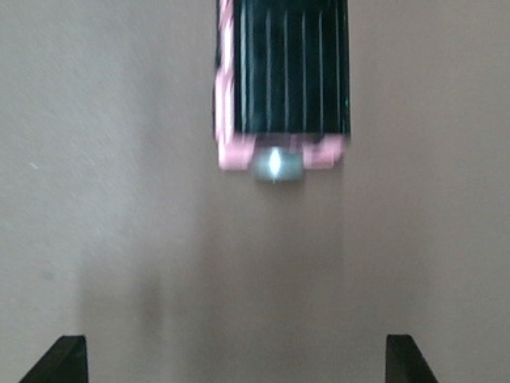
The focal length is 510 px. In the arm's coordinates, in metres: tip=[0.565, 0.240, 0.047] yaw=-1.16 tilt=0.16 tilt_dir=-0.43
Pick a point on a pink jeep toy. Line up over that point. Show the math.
Pink jeep toy: pixel (281, 90)
Going straight down, the gripper lands at: (231, 299)
Error right in the image ≈ 0.018 m
Error up in the image ≈ 0.084 m
Image right, in the arm's axes = (cos(yaw), sin(yaw)) = (cos(-1.16), sin(-1.16)) = (0.399, -0.917)
Image up, in the arm's axes = (-sin(yaw), cos(yaw)) = (0.917, 0.399)
Move = error right · image right + error up · image up = 0.018 · (0.399, -0.917) + 0.084 · (0.917, 0.399) = (0.084, 0.017) m
Target = tip + move = (0.565, 0.240) + (0.084, 0.017) = (0.649, 0.257) m
Distance to move = √(0.084² + 0.017²) = 0.086 m
Lined up to begin with (within 0.02 m)? 0.086 ≥ 0.02, so no
